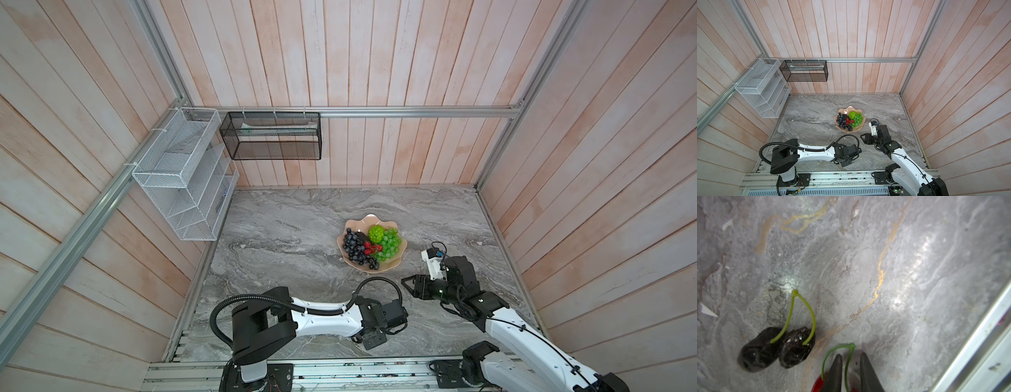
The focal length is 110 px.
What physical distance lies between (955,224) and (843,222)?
7.1 cm

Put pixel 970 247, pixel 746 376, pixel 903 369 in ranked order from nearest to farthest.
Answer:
pixel 970 247, pixel 903 369, pixel 746 376

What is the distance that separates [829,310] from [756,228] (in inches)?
3.21

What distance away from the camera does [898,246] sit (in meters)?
0.075

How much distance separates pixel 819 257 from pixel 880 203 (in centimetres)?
5.3

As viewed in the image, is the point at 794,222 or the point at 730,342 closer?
the point at 794,222

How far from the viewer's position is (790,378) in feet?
0.376

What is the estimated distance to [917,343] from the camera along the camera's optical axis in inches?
3.48

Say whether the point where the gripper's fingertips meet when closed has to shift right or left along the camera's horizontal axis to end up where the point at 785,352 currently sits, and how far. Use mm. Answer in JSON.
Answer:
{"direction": "left", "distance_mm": 46}

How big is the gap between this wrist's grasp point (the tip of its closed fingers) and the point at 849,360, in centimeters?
0.7

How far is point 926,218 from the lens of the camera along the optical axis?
0.070 metres

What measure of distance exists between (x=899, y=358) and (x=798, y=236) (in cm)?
12.2

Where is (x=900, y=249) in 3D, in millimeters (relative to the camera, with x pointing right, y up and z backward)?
(34, 30, -75)

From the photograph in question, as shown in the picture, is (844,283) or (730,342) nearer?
(844,283)

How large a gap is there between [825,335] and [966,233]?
121 mm

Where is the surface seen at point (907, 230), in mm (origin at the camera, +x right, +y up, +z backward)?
(37, 41, -72)

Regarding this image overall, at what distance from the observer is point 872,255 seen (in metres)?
0.079

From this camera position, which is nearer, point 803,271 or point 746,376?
point 803,271

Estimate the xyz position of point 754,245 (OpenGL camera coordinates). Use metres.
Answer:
(-0.077, 0.039, -0.088)

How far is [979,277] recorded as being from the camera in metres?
0.073

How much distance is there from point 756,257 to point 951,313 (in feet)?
0.514

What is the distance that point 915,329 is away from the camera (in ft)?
0.283

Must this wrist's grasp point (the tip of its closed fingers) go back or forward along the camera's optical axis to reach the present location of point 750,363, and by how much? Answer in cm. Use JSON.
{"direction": "back", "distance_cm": 1.7}

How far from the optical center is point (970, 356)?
8.6 centimetres

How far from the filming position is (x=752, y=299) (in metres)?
0.100

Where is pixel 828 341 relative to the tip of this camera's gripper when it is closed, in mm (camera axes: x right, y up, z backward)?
(-19, 14, -4)

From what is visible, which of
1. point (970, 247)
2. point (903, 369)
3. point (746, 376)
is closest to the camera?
point (970, 247)
